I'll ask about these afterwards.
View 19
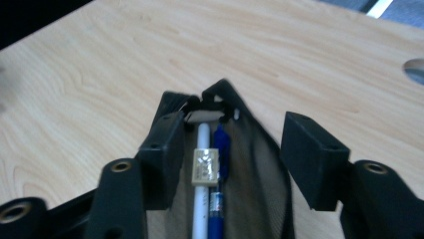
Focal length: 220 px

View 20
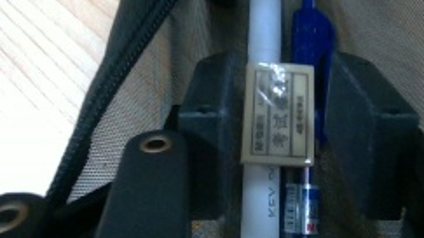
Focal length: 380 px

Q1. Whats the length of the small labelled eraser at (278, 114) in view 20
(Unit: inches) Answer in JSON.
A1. {"value_in": 1.1}

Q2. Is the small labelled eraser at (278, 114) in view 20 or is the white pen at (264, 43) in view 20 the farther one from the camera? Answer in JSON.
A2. {"value": "white pen"}

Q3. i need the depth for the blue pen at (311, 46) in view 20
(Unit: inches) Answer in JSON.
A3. {"value_in": 5.0}

